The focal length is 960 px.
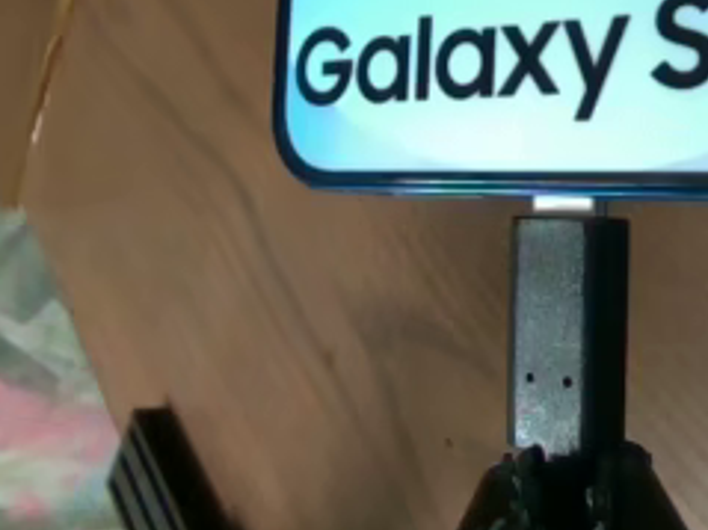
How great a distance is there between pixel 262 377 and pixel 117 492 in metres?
0.148

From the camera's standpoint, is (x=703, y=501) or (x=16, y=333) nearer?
(x=703, y=501)

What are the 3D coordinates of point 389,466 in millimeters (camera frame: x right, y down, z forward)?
(17, 88, 436)

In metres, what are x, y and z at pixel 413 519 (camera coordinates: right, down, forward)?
(0.027, 0.107, 0.420)

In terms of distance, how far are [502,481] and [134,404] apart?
59.6 centimetres

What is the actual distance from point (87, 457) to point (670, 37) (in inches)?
43.86

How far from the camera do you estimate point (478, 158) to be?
0.298 feet

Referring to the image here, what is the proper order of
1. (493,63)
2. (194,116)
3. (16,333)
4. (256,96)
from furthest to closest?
(16,333), (194,116), (256,96), (493,63)

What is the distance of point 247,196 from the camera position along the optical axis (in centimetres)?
55.7

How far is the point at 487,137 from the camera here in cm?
9.0

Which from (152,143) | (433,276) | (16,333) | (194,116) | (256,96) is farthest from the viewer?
(16,333)

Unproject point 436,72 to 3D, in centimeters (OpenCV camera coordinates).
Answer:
(0.8, -1.9, 9.4)

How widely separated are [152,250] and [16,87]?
0.278 metres

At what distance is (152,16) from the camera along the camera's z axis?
0.684 m

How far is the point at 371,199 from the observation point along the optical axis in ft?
1.503

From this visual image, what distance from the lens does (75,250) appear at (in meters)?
0.770

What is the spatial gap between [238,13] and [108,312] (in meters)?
0.240

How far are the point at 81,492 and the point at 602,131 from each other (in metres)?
1.142

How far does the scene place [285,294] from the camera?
1.696 feet

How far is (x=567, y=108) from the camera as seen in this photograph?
0.085 meters

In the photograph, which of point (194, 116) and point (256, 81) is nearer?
point (256, 81)

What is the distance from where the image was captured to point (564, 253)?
0.292 feet

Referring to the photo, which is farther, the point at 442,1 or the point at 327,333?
the point at 327,333
